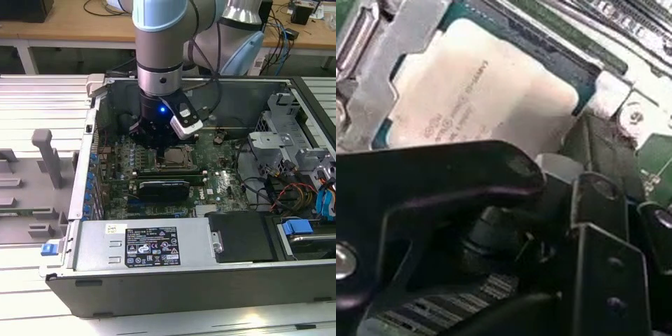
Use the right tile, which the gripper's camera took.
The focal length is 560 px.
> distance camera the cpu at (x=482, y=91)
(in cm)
Roughly 15 cm.
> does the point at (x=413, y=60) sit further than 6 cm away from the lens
Yes
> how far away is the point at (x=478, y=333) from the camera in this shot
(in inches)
Looks like 3 in.
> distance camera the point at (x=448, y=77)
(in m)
0.15 m from the camera.
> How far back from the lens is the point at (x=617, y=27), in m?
Maybe 0.15 m.
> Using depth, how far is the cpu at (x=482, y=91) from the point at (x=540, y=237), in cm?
5 cm or so.
